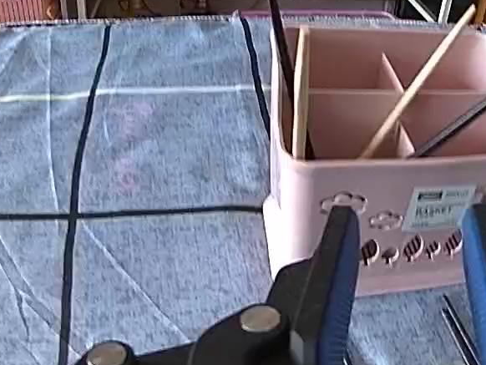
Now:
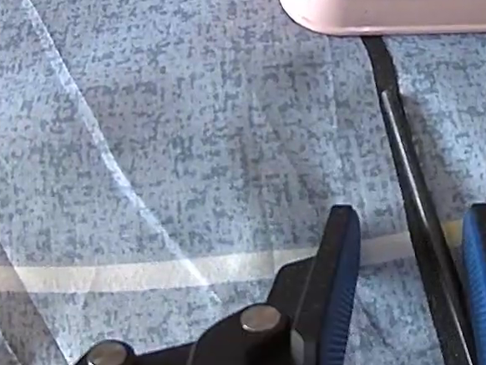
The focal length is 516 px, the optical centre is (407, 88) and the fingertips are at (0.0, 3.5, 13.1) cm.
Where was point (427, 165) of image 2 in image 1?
[355, 361]
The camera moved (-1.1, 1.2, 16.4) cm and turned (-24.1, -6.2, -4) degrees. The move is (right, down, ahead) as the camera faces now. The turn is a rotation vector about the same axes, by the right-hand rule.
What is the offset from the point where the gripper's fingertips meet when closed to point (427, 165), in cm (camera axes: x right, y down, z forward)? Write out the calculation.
Match in image 1: (355, 361)
Lens distortion: too large to triangulate
Depth ≈ 13.9 cm
Right of the camera = (x - centre x) × depth / focal length = (427 - 407) × 13.9 / 516 = 0.5 cm
Down from the camera = (y - centre y) × depth / focal length = (165 - 88) × 13.9 / 516 = 2.1 cm
Offset = (right, down, depth) - fingertips = (0.5, 2.1, 13.9) - (0.0, 3.5, 13.1) = (0.5, -1.4, 0.8) cm
Would closing now pinch that exact spot? maybe
